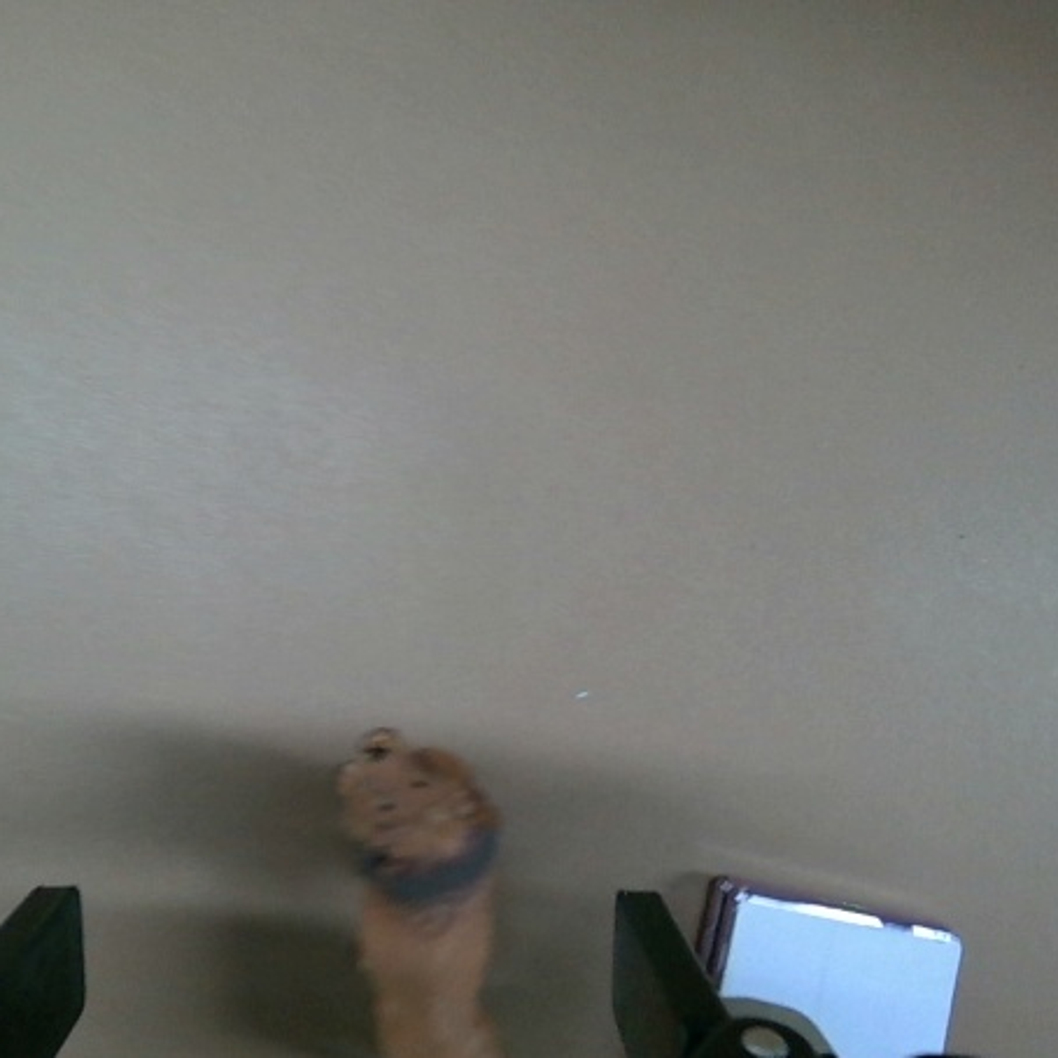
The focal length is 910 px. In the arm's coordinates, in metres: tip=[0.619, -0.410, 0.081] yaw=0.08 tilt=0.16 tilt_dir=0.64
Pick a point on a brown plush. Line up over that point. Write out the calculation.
Brown plush: pixel (418, 814)
Spot straight below the gripper: (329, 794)
Offset right in the picture ≈ 0.015 m
Offset up in the picture ≈ 0.012 m, after correcting for the viewing angle (in raw pixels, the point is below the landing spot)
Picture right, in the arm's axes = (cos(yaw), sin(yaw)) = (cos(0.08), sin(0.08)) = (0.997, 0.080)
Picture up, in the arm's axes = (-sin(yaw), cos(yaw)) = (-0.080, 0.997)
Move = offset right * picture right + offset up * picture up = 0.015 * (0.997, 0.080) + 0.012 * (-0.080, 0.997) = (0.014, 0.013) m
Target = tip + move = (0.619, -0.410) + (0.014, 0.013) = (0.633, -0.397) m
Length of the move = sqrt(0.014^2 + 0.013^2) = 0.019 m
Lined up before moving (within 0.02 m)? 0.019 < 0.02, so yes
